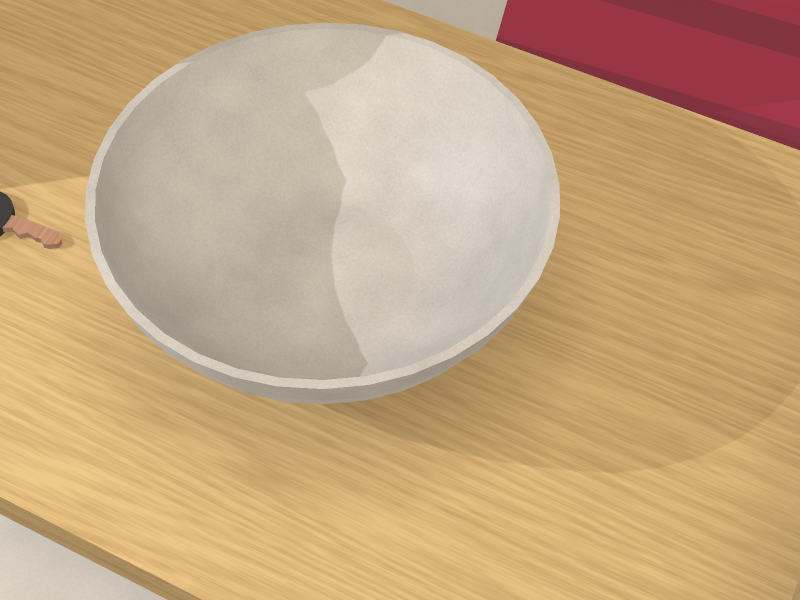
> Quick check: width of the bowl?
About 5.8in across.
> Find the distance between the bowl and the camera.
I'd say 18.2in.
